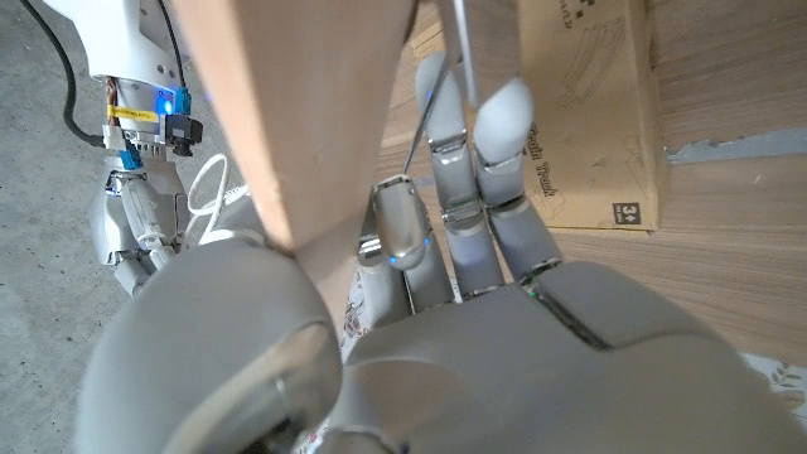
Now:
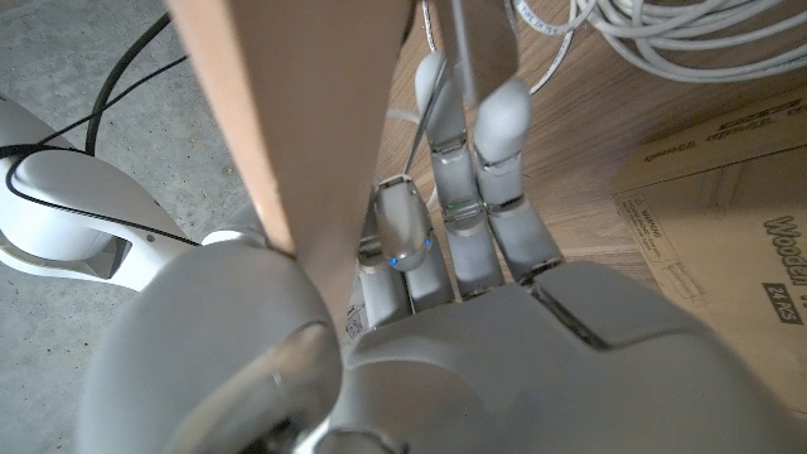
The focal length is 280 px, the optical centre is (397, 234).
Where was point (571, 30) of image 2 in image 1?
out of view
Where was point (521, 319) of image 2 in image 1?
on the gripper
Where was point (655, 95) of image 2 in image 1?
out of view
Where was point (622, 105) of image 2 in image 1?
out of view
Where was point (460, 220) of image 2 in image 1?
moved
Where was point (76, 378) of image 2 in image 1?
out of view
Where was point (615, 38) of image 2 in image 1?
out of view
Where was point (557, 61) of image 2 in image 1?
out of view
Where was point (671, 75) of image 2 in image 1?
out of view
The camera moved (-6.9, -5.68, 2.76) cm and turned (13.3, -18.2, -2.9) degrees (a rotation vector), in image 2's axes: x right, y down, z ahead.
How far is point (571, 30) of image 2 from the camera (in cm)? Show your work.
In image 1: out of view, so can't triangulate
Depth ~ 23.3 cm
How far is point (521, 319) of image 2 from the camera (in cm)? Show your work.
In image 1: it moves with the camera, so can't triangulate
Depth ~ 6.8 cm
